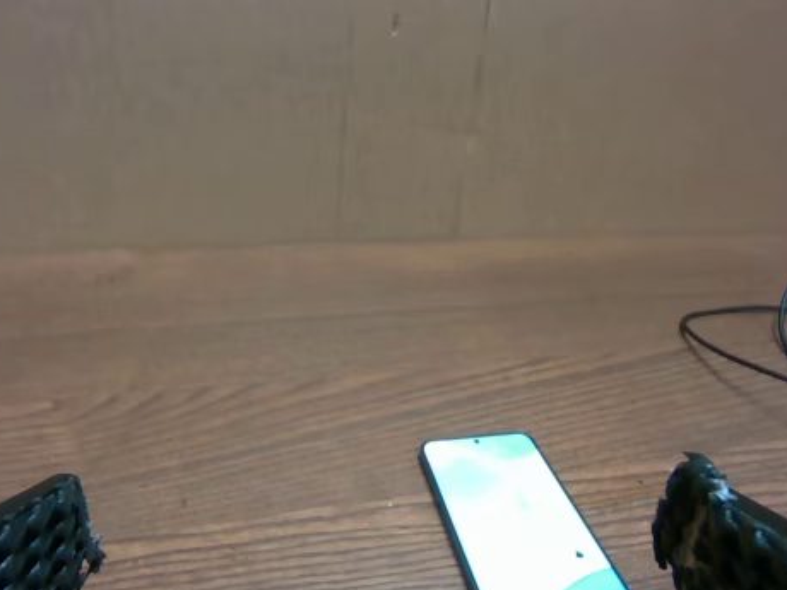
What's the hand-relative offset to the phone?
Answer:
Right 3.6 in / down 6.5 in / forward 4.8 in
